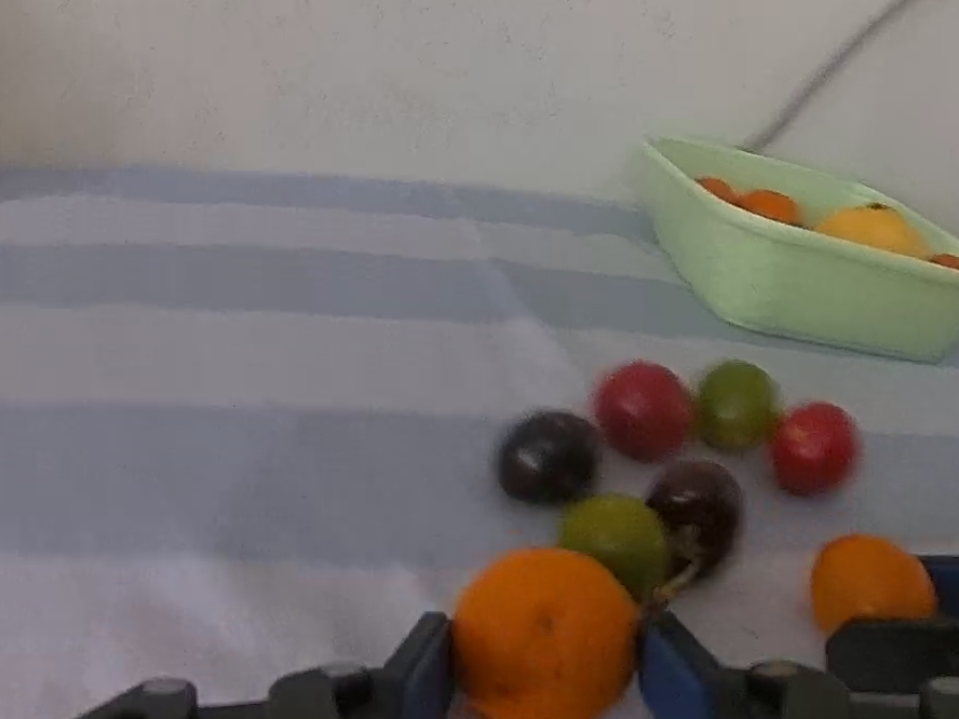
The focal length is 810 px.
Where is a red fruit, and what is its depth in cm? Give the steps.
Position in the image: (644, 412)
Edges: (608, 375), (679, 446)
Size in pixels = √((679 − 608)² + (446 − 375)²) = 100 px
Actual size ≈ 3.0 cm
Depth = focal length × actual size ÷ size in pixels = 810 × 3.0 ÷ 100 = 24.3 cm
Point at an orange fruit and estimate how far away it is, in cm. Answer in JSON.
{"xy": [541, 622], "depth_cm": 13.7}
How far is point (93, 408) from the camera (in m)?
0.202
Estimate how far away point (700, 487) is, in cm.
20.1
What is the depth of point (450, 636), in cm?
13.9
